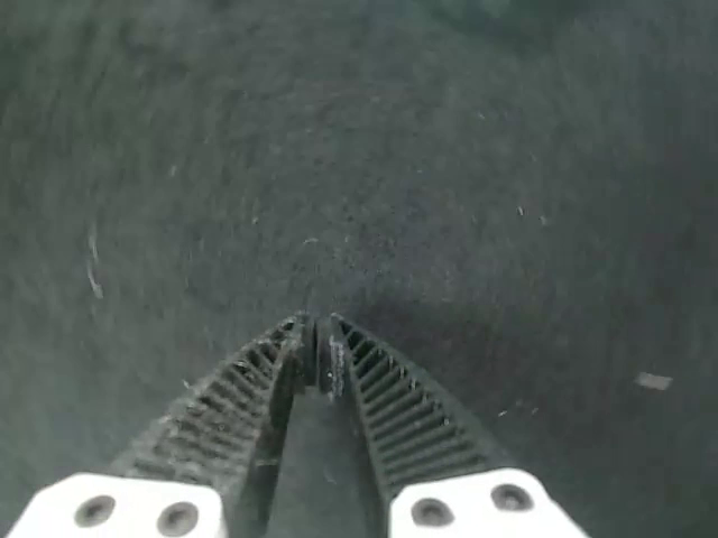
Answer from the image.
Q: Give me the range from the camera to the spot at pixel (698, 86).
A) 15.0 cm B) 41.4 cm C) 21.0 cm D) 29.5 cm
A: A) 15.0 cm
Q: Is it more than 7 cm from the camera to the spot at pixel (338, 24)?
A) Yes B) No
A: A) Yes
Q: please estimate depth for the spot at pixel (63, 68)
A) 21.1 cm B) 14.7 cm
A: B) 14.7 cm
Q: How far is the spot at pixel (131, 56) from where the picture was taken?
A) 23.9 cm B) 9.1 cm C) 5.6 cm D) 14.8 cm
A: D) 14.8 cm
